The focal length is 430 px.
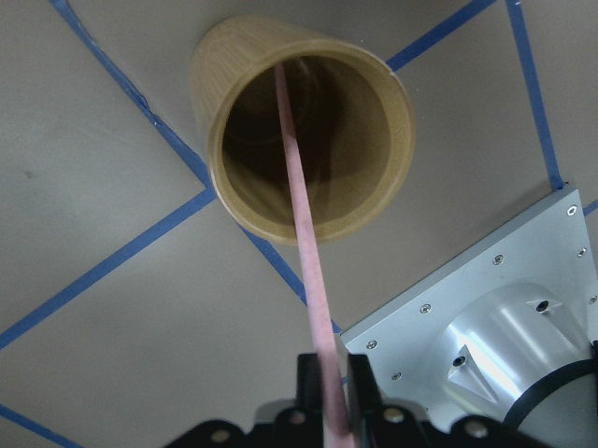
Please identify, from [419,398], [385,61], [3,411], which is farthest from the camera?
[419,398]

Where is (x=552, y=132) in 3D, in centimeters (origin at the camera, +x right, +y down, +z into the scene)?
(20.6, -7.6, 35.6)

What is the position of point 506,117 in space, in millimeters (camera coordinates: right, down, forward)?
(159, -83, 335)

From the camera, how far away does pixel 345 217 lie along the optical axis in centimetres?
18.8

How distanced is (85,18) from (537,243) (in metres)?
0.39

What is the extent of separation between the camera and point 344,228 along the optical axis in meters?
0.19

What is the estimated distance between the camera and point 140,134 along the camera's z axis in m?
0.27

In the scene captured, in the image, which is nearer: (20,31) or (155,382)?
(20,31)

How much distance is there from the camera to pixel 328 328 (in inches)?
6.29

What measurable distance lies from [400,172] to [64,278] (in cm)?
24.2

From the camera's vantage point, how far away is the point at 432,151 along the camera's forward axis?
33.1 cm

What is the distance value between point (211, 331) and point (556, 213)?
1.045ft

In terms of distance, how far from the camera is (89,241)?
28.9 cm

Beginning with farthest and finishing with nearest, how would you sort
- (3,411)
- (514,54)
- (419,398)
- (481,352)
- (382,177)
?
(419,398) → (481,352) → (3,411) → (514,54) → (382,177)

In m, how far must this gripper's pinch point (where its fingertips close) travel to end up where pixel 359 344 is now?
0.25

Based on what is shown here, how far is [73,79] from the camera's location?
24.1 centimetres

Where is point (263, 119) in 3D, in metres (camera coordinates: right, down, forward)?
(-0.024, -0.067, 0.278)

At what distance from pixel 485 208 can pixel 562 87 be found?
0.361 feet

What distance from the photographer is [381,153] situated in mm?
187

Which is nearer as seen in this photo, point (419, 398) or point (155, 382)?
point (155, 382)

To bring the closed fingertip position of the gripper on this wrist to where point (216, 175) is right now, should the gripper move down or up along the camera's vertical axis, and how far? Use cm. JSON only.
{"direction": "up", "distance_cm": 7.6}

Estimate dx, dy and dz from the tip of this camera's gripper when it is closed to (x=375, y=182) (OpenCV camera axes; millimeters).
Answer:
(20, -76, 27)

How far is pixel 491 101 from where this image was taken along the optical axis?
0.32 metres

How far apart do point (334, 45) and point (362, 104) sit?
5.3 cm

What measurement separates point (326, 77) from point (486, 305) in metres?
0.28

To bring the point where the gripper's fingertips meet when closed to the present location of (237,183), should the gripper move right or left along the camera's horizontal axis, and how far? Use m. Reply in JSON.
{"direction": "left", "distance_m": 0.039}

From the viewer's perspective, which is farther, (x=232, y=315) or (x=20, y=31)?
(x=232, y=315)
